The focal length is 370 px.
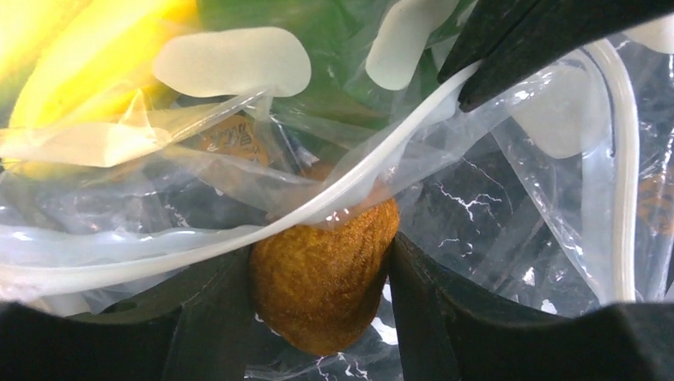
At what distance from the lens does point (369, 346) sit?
0.580ft

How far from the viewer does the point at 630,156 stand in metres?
0.107

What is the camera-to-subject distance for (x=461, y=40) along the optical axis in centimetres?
8.1

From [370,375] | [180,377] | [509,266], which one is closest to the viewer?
[180,377]

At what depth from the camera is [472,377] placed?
0.063 metres

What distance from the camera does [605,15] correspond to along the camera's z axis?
0.176 feet

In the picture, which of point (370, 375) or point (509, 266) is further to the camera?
point (509, 266)

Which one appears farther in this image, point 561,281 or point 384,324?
point 561,281

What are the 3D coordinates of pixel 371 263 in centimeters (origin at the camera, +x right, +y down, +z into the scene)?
(1.1, 2.3, 12.0)

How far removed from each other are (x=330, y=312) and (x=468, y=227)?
0.361ft

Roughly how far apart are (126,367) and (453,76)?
85 millimetres

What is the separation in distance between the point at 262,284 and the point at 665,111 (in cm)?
29.3

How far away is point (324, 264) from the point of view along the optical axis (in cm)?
11.3

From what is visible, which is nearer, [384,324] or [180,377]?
[180,377]

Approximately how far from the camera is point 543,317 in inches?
2.76

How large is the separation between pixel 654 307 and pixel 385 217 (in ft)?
0.310

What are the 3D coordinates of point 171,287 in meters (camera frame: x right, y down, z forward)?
(-0.039, 0.023, 0.087)

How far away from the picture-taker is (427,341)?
9.0 cm

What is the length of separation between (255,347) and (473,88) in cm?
13.1

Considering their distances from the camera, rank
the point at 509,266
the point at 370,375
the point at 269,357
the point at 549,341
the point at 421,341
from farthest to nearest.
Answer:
1. the point at 509,266
2. the point at 370,375
3. the point at 269,357
4. the point at 421,341
5. the point at 549,341

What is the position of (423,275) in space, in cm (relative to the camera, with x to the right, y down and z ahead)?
(2.3, 2.2, 9.7)

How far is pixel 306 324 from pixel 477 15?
0.095 metres

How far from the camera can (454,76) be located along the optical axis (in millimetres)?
87
